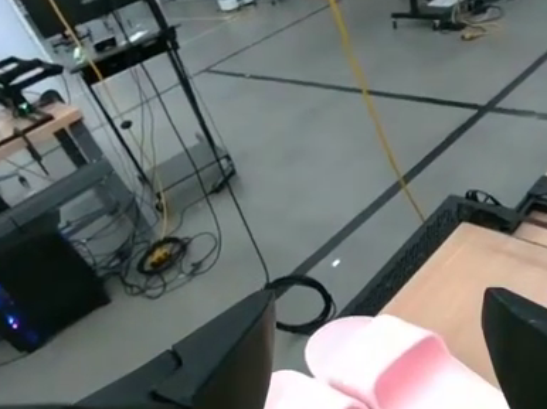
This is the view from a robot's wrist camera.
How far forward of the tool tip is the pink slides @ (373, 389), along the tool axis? About 0.230 meters, forward only.
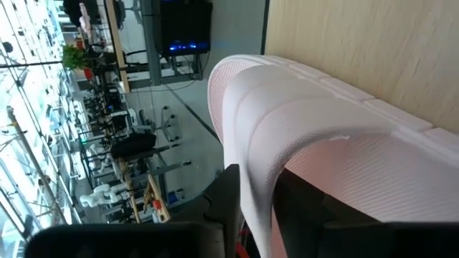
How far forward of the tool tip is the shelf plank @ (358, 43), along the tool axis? About 0.021 meters, forward only.
